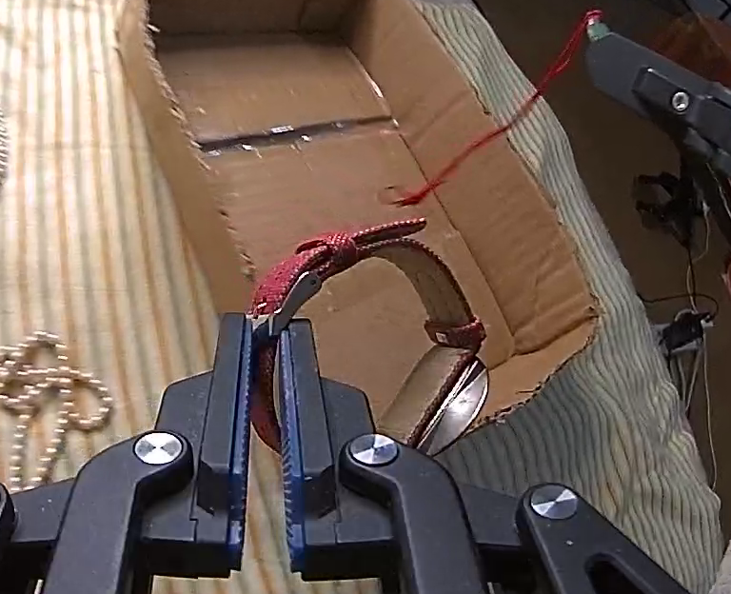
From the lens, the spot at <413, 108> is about 34.5 centimeters away.
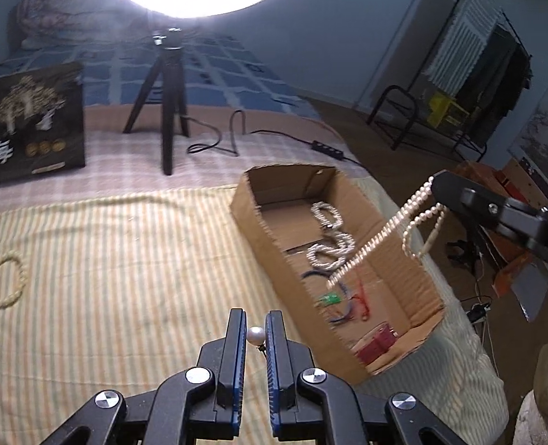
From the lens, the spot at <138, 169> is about 37.1 centimeters away.
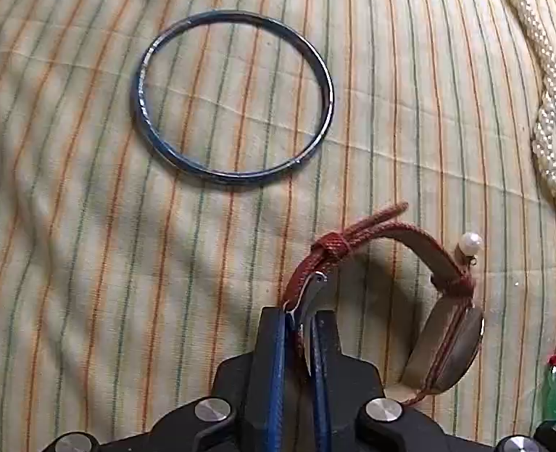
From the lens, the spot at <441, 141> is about 15.9 centimeters away.
